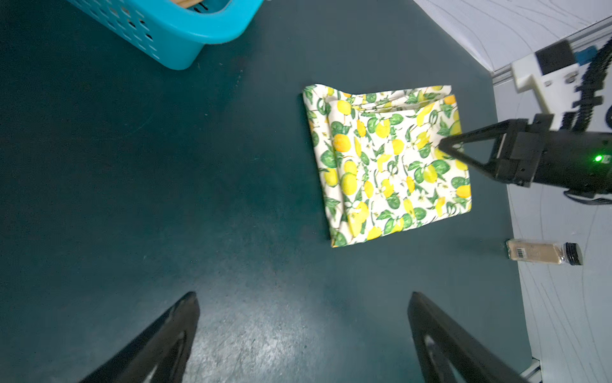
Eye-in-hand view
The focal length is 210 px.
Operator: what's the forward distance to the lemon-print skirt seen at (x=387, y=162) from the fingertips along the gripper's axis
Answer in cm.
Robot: 21.0
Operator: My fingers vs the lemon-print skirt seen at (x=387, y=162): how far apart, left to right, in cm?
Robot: 11.8 right
